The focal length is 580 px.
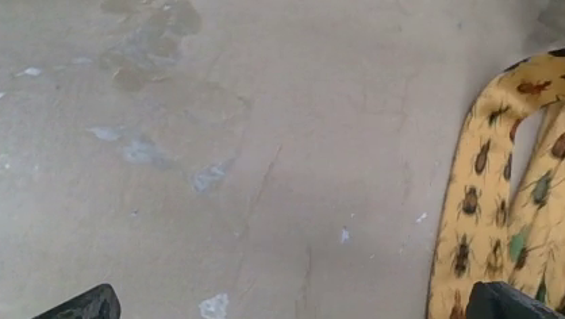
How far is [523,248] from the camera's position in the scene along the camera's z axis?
0.372 metres

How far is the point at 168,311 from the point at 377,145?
15.2cm

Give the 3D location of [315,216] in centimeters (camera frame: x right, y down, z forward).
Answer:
(2.0, 3.3, 33.1)

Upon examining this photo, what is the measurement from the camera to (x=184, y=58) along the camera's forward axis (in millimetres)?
310

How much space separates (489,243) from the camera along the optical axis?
361 mm

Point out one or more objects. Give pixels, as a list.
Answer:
- tie (461, 260)

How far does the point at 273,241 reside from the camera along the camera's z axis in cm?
32.2

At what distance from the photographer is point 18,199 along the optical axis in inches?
11.03

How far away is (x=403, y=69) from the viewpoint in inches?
13.98

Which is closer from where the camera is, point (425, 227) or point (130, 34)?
point (130, 34)

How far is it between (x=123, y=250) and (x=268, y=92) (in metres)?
0.113

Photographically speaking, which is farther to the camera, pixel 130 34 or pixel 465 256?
pixel 465 256

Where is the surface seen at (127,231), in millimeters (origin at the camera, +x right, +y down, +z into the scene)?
(-76, 36, 296)

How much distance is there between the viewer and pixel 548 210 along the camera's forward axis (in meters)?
0.378

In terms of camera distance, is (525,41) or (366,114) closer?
(366,114)

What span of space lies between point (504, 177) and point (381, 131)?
0.093 meters

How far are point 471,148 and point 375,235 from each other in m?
0.085

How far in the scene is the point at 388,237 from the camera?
0.347 m
